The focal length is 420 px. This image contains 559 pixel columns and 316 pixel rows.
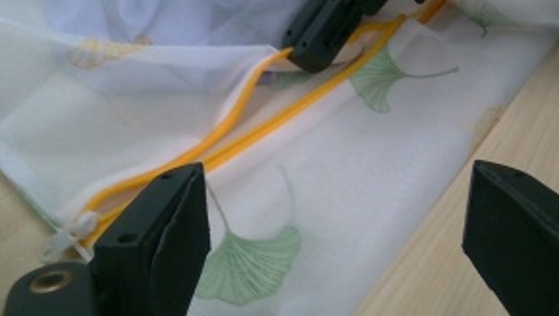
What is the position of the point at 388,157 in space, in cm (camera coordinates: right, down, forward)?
(5.5, 0.0, 20.8)

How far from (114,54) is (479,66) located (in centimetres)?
21.5

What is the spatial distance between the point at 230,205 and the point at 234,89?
2.60 inches

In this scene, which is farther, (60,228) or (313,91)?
(313,91)

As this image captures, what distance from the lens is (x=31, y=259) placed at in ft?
0.527

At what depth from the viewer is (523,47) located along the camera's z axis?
0.278 meters

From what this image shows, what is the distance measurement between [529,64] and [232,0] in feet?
0.642

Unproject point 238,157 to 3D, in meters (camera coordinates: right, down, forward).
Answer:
(-0.019, 0.000, 0.195)

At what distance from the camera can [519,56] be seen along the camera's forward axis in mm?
271

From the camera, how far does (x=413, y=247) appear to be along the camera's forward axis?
18.0 centimetres

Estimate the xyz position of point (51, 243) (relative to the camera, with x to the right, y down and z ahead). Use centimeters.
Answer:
(-8.9, 3.4, 16.5)

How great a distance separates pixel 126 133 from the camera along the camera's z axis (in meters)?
0.195

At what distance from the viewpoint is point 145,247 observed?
0.227 feet

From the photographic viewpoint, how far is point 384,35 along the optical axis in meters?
0.261

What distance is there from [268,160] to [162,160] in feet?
0.157

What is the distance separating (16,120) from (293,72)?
0.452 ft

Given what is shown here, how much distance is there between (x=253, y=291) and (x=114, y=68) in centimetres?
13.5

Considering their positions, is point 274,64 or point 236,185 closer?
point 236,185

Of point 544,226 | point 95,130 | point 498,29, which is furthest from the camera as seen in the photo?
point 498,29

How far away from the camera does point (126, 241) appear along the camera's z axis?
7.1cm

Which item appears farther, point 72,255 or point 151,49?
point 151,49

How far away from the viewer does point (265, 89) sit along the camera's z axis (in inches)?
8.82

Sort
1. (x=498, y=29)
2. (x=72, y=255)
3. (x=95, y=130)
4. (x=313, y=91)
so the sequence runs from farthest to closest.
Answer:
1. (x=498, y=29)
2. (x=313, y=91)
3. (x=95, y=130)
4. (x=72, y=255)
